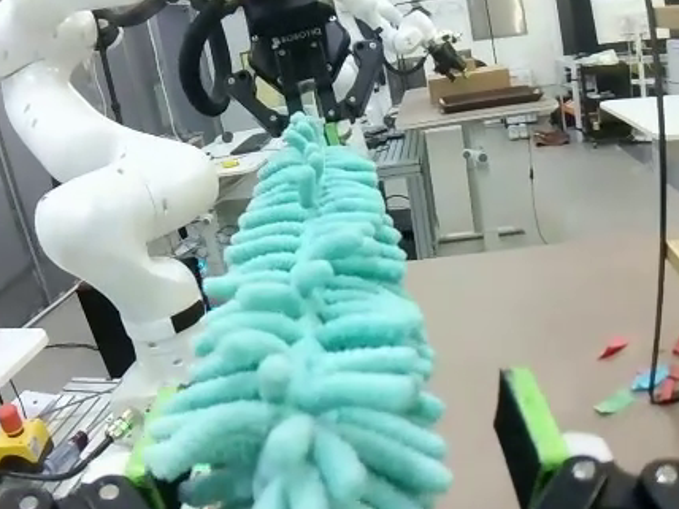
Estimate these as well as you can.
1. The point at (x=636, y=29) is it farther from camera than the point at (x=70, y=186)? Return JSON.
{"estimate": true}
2. Of the point at (x=595, y=346) and the point at (x=411, y=179), which has the smaller depth? Return JSON.
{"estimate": "point at (x=595, y=346)"}
3. If I'm looking through this camera, how far away is the point at (x=124, y=367) (m)? Return JSON.
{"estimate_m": 2.34}
4. i need the depth for the point at (x=613, y=370)
(Unit: m) Return JSON.
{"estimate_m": 0.52}
5. Judging from the image, how far is the point at (x=70, y=186) from the point at (x=595, y=346) (m)? Return JSON.
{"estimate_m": 0.62}
6. Could you work out the distance between the point at (x=613, y=370) and the point at (x=411, y=179) (m)? Return JSON.
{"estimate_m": 1.60}
7. From the camera, how far is the point at (x=376, y=121) (m)? Return JSON.
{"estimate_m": 2.69}
8. Quick check: how far is the point at (x=376, y=121) from the point at (x=636, y=29) (m)? Return JSON.
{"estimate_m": 3.51}
